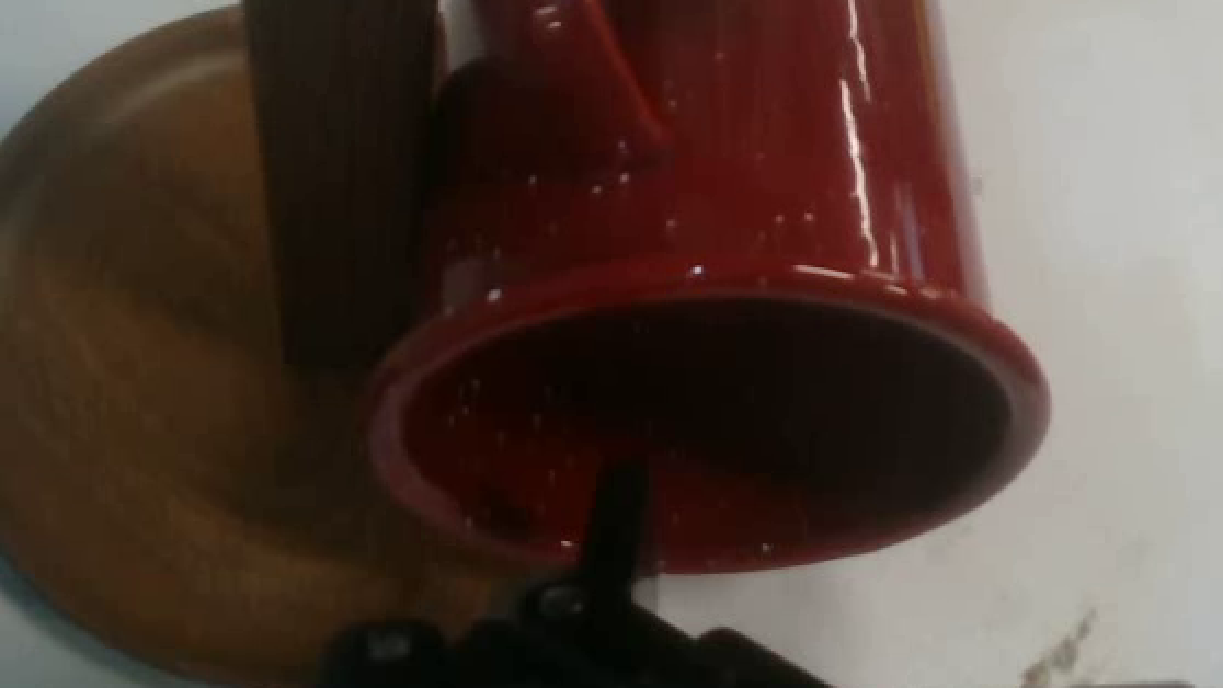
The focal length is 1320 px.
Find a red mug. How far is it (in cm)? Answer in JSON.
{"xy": [704, 264], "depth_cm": 15.8}
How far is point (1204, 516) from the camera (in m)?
0.306
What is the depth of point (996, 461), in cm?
19.9
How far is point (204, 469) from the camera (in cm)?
25.3
